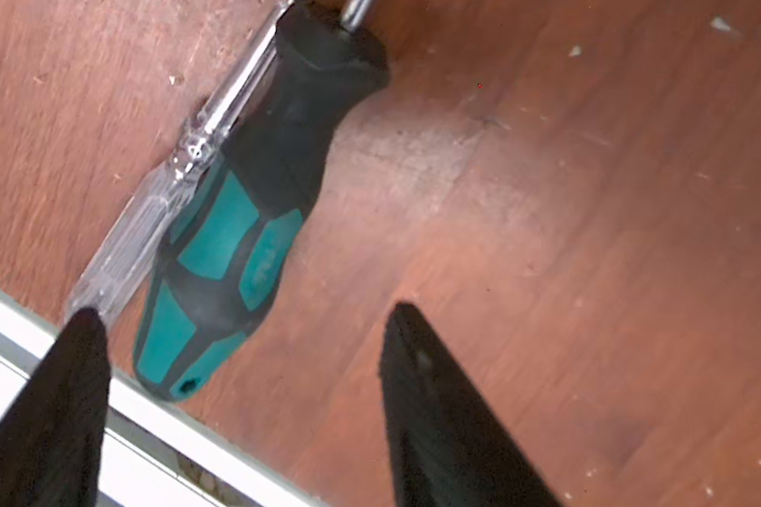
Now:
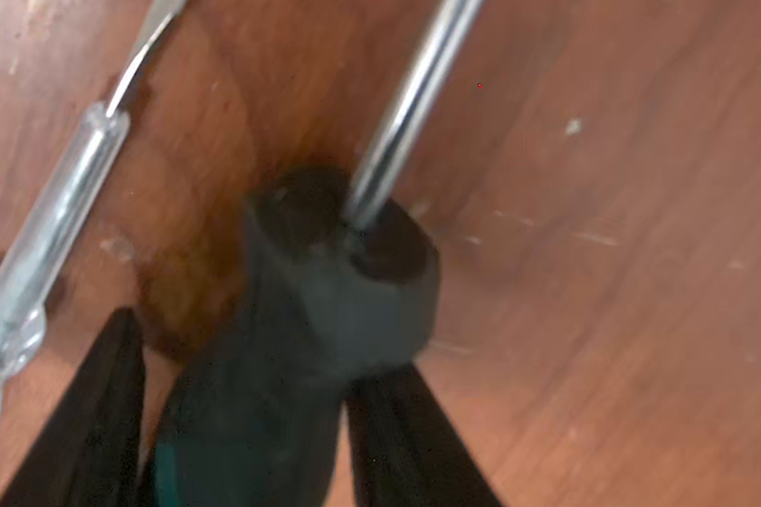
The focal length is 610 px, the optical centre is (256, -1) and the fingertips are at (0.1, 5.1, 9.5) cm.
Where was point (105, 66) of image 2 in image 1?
out of view
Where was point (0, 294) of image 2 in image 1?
[200, 119]
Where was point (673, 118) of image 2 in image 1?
[646, 53]
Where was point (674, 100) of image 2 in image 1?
[646, 40]
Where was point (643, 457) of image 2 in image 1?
[638, 337]
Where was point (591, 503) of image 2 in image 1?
[597, 372]
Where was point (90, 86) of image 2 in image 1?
out of view
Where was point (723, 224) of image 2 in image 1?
[689, 141]
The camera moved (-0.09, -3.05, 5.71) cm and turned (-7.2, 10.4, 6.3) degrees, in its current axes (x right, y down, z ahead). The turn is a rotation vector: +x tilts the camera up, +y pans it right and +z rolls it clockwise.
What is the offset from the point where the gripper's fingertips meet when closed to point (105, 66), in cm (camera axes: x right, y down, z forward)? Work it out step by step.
In image 1: out of view, so can't triangulate
Depth by eye ≈ 8.3 cm
Right of the camera = (x - centre x) * depth / focal length = (105 - 256) * 8.3 / 610 = -2.1 cm
Down from the camera = (y - centre y) * depth / focal length = (66 - (-1)) * 8.3 / 610 = 0.9 cm
From the fingertips = (right, down, depth) - fingertips = (-2.1, 0.9, 8.3) - (0.1, 5.1, 9.5) = (-2.2, -4.2, -1.2) cm
If I closed now, would that point be between the fingertips? no
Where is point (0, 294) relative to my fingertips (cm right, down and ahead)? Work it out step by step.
In image 1: (200, 119)
Lens distortion: small
Without the rotation = (200, 119) rotated by (7.2, -10.4, -6.3) degrees = (97, 55)
Parallax in y = 55 - 294 = -239 px
Pixels from centre = 55 - (-1) = 56 px
Depth = (focal length * move down - pixels from centre * move ahead) / parallax = (610 * (-3.05) - 56 * 5.71) / (-239) = (-1860.5 - 319.76) / (-239) = -2180.26 / (-239) = 9.1 cm
Right of the camera ≈ -3.8 cm
Down from the camera ≈ 4.1 cm
From the fingertips = (right, down, depth) - fingertips = (-3.8, 4.1, 9.1) - (0.1, 5.1, 9.5) = (-3.9, -1.0, -0.4) cm
If I closed now, would that point be between the fingertips? maybe
